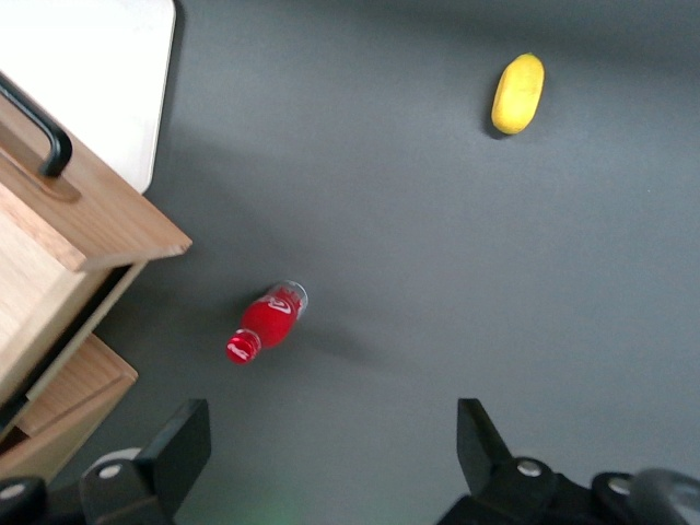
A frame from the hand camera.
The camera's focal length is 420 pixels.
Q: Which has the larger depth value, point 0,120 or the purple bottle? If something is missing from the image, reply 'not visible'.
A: not visible
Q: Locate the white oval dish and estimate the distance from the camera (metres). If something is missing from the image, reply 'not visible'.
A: not visible
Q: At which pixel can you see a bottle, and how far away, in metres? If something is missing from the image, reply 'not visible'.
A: 267,323, 0.441 metres
